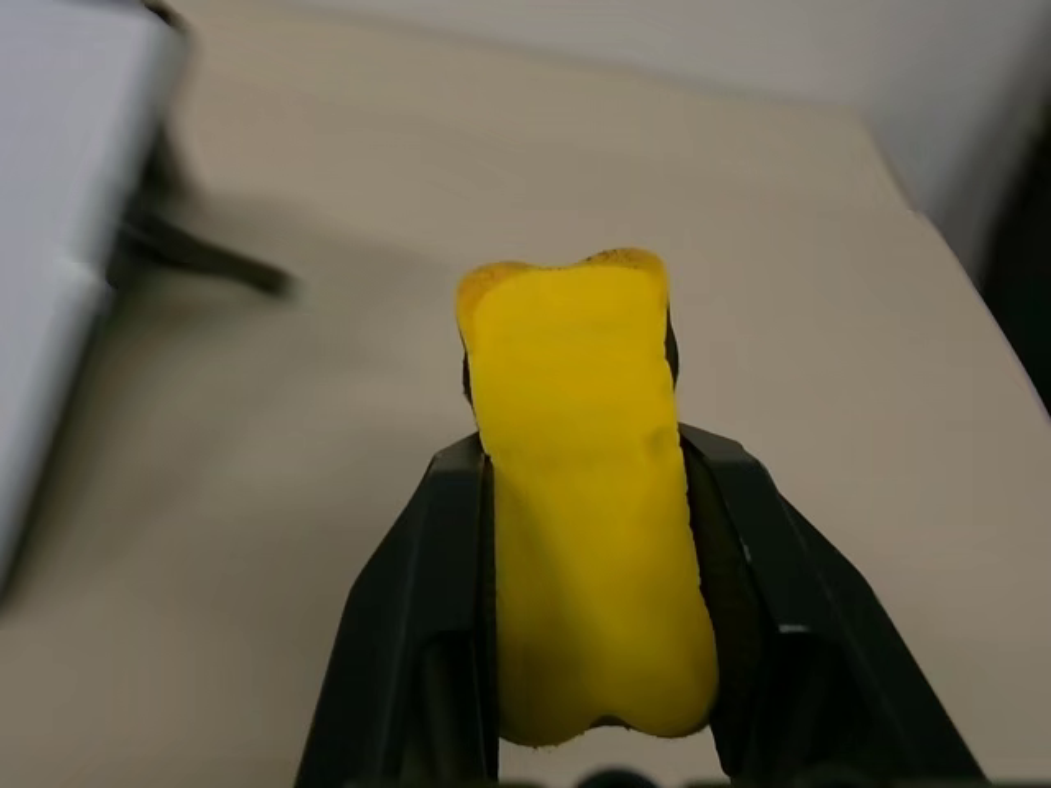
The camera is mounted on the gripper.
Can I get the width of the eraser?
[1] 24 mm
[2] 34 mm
1
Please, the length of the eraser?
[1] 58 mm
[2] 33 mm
1
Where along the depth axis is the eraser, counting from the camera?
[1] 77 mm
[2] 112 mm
1
